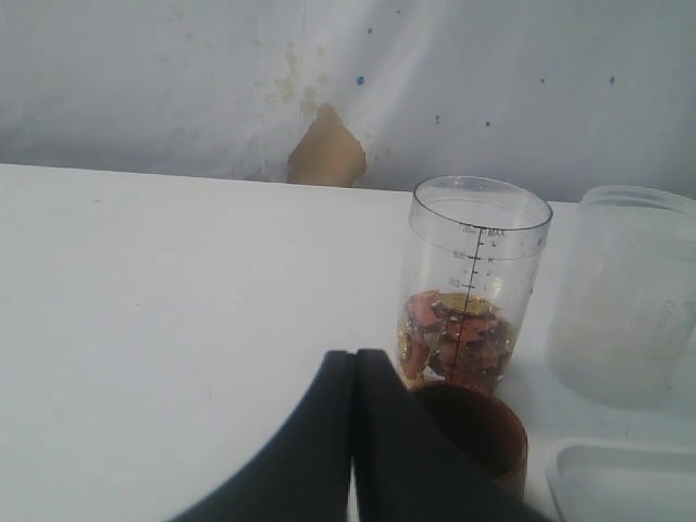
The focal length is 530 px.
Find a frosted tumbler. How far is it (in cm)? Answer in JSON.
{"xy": [636, 294], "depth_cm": 35.7}
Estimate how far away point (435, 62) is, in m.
0.70
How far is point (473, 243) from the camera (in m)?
0.30
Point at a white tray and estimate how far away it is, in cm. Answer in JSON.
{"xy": [620, 479], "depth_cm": 33.7}
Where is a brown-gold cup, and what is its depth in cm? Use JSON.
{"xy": [484, 430], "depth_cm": 28.9}
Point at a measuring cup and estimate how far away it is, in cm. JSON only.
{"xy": [473, 283], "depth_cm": 31.3}
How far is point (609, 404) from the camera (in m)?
0.40
